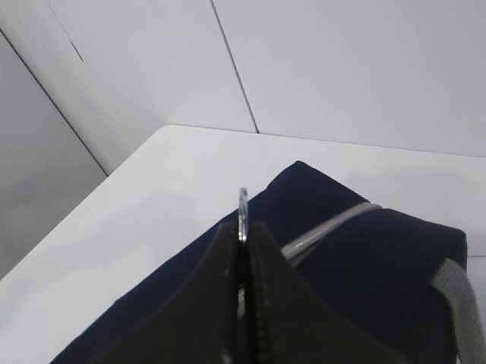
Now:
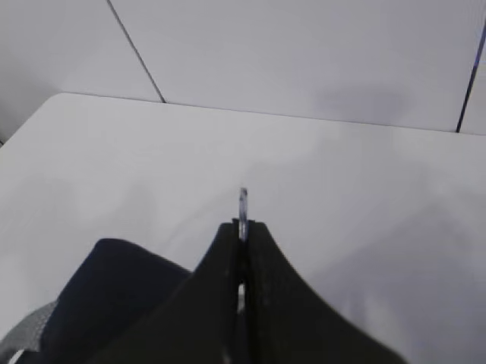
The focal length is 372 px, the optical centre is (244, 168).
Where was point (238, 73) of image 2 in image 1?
[330, 106]
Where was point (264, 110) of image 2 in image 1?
[350, 139]
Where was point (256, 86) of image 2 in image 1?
[345, 116]
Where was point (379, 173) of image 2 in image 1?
[462, 192]
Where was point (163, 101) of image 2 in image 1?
[258, 132]
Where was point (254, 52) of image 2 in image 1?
[346, 87]
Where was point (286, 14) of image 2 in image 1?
[379, 54]
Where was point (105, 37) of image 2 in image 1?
[218, 77]
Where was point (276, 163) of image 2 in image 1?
[361, 182]
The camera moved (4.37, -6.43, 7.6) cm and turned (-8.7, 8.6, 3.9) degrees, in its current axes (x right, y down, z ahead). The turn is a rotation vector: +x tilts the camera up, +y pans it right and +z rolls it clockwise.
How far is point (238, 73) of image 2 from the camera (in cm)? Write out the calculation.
Match in image 1: (330, 106)
Lens distortion: small
Corrected for the turn = (330, 106) rotated by (8.7, -8.6, -3.9) degrees = (268, 44)
Shift in x = 268 - 238 = 30 px
Pixels from centre = 268 - 244 = 24 px
Depth = (focal length * move right - pixels from centre * move ahead) / shift = (372 * 4.37 - 24 * 7.6) / 30 = (1625.64 - 182.4) / 30 = 1443.24 / 30 = 48.1 cm
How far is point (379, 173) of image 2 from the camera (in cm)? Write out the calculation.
Match in image 1: (462, 192)
Lens distortion: small
Corrected for the turn = (462, 192) rotated by (8.7, -8.6, -3.9) degrees = (392, 124)
Shift in y = 124 - 173 = -49 px
Pixels from centre = 124 - 168 = -44 px
Depth = (focal length * move down - pixels from centre * move ahead) / shift = (372 * (-6.43) - (-44) * 7.6) / (-49) = (-2391.96 - (-334.4)) / (-49) = -2057.56 / (-49) = 42.0 cm
